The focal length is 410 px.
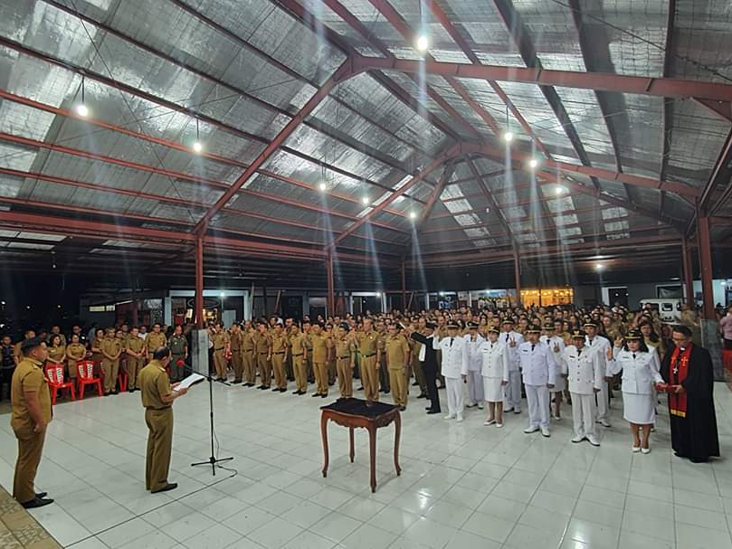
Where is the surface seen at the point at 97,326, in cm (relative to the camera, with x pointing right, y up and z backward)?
(-1035, -198, -1571)

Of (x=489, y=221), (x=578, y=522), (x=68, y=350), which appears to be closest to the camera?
(x=578, y=522)

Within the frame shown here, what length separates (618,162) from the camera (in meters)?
9.76

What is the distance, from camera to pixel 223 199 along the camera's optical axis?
11.5 metres

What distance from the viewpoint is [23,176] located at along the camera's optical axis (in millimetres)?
8575

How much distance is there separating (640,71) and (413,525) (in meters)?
6.11

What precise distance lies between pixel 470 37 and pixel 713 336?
8682 millimetres

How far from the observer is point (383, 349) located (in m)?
8.43

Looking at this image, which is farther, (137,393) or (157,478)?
(137,393)

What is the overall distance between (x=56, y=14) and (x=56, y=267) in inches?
439

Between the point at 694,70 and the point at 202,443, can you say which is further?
the point at 202,443

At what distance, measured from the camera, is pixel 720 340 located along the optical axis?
9835 mm

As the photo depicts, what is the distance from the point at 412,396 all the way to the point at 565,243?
13.1 metres

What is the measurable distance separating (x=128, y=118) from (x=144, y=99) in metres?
0.63

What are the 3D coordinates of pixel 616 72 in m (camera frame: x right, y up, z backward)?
(3.46, 2.79, -5.82)

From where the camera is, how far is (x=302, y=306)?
2434 centimetres

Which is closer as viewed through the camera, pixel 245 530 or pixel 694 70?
pixel 245 530

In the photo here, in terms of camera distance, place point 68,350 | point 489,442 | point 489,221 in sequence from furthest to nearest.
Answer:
point 489,221 → point 68,350 → point 489,442

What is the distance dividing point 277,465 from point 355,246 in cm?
1429

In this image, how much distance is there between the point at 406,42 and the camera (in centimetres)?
753

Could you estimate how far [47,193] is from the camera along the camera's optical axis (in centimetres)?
930

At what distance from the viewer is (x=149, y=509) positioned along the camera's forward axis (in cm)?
403

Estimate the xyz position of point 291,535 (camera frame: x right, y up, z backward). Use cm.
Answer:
(-63, -221, -349)
